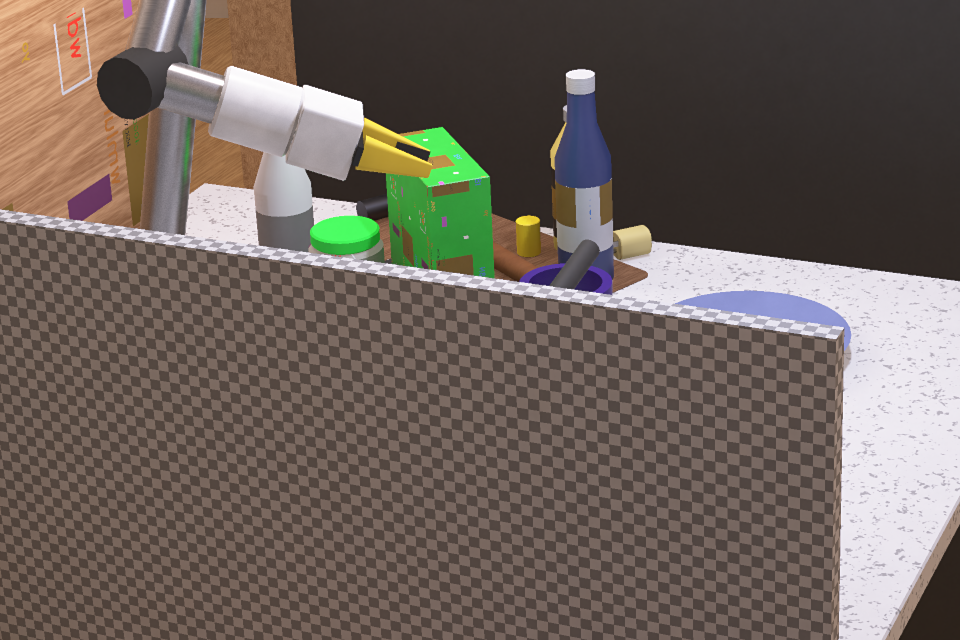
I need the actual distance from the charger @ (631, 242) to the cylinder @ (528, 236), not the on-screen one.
0.4 feet.

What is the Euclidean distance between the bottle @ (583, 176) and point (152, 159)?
1.5 feet.

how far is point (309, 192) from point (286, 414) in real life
2.3 feet.

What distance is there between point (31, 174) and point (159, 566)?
2.6 feet.

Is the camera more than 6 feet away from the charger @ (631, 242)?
Yes.

